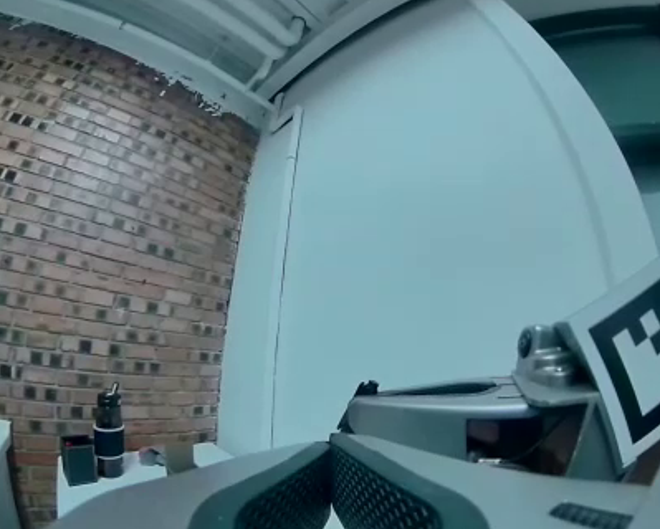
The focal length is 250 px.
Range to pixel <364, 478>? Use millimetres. Approx. 66 millimetres.
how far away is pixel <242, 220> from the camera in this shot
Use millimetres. Approx. 1311 millimetres.
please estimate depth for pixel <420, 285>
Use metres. Approx. 0.561 metres.
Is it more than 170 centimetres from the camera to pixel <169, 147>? No.
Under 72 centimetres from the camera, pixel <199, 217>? No.
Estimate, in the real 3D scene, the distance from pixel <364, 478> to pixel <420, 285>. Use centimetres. Approx. 53.3 centimetres.
